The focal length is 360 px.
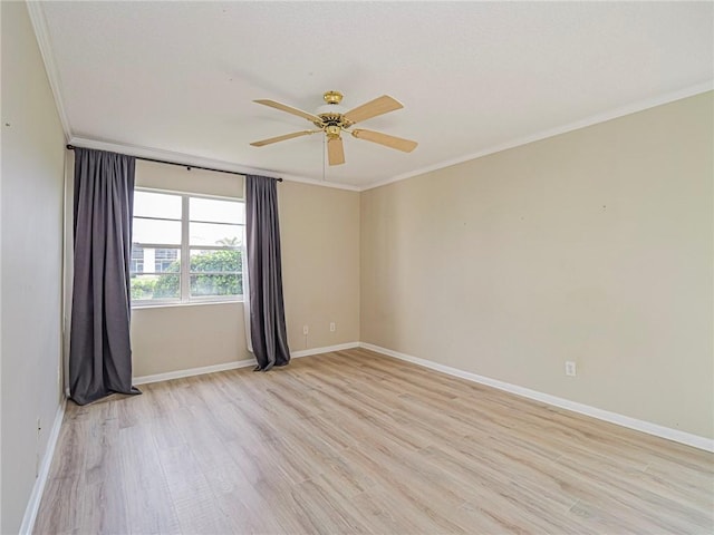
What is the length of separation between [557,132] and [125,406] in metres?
4.67

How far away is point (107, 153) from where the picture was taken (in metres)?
3.69

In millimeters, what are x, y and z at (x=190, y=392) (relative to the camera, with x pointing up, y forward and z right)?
(-1273, 3697, -1692)

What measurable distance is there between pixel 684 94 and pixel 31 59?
406cm

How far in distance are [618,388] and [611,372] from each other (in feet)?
0.41

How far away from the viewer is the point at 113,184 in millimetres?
3680

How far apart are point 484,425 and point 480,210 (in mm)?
2213

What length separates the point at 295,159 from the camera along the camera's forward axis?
4258 mm

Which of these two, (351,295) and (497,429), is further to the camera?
(351,295)

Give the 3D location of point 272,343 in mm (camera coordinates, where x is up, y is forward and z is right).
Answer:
(-963, 4594, -1062)

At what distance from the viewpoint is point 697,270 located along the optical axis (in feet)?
8.41

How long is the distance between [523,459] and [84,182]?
14.6ft

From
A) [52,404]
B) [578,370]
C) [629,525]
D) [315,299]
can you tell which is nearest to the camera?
[629,525]

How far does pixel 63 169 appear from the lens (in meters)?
3.29

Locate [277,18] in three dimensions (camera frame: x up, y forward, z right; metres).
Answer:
(1.26, 1.84, -0.40)

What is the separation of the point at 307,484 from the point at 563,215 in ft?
9.84

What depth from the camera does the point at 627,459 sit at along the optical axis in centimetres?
239

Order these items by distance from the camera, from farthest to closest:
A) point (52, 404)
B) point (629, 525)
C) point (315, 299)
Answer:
1. point (315, 299)
2. point (52, 404)
3. point (629, 525)

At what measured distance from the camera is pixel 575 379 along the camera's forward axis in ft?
10.5

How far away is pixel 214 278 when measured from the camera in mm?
4516

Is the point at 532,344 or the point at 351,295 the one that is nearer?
the point at 532,344

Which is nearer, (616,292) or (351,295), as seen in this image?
(616,292)

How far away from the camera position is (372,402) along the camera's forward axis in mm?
3426
